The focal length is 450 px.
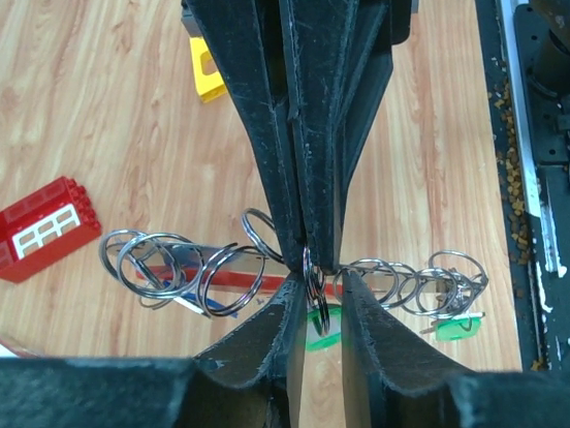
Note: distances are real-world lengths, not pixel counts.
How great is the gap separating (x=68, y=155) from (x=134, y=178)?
0.091 meters

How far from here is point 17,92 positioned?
1.903ft

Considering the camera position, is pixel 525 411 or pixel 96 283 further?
pixel 96 283

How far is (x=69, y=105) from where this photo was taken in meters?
0.555

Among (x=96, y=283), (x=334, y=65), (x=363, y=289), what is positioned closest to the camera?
(x=334, y=65)

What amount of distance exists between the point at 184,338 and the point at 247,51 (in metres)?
0.361

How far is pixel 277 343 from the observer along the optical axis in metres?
0.086

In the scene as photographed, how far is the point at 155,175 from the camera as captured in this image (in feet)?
1.621

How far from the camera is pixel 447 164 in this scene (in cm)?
43.3

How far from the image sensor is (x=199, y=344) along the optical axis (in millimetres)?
414

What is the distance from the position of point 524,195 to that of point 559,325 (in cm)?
12.5

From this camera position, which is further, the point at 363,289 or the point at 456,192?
the point at 456,192

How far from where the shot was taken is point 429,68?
1.573 feet

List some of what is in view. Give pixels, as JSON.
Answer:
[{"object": "keyring", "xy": [228, 280]}]

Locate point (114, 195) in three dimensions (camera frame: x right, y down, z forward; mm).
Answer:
(-180, -19, 494)

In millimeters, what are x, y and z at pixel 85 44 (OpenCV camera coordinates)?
(-249, -212, 590)

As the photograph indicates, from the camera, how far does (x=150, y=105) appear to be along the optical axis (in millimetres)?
533

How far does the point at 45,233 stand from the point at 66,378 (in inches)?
20.11
